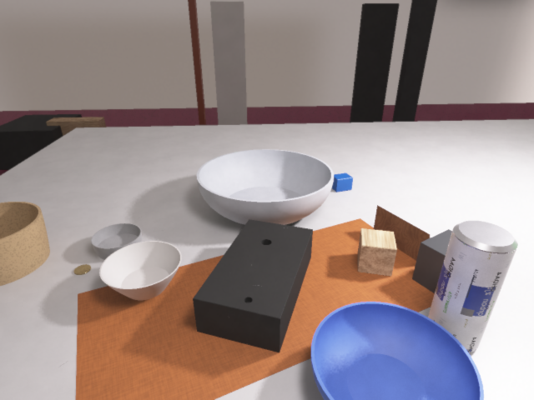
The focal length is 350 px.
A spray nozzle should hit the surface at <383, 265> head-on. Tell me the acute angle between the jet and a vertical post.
90 degrees
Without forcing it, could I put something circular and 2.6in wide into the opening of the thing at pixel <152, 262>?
yes
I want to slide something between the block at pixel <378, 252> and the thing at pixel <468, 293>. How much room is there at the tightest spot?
3.1in
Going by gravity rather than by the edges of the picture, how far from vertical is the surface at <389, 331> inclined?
52 degrees
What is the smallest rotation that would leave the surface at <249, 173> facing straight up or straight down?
51 degrees
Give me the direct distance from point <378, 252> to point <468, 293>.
5.5in
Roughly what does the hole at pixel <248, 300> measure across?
0.3in
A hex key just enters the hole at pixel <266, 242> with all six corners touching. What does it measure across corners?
0.5in
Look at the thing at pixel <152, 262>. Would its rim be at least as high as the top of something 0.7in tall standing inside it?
yes
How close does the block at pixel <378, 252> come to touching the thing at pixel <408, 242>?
1.1in
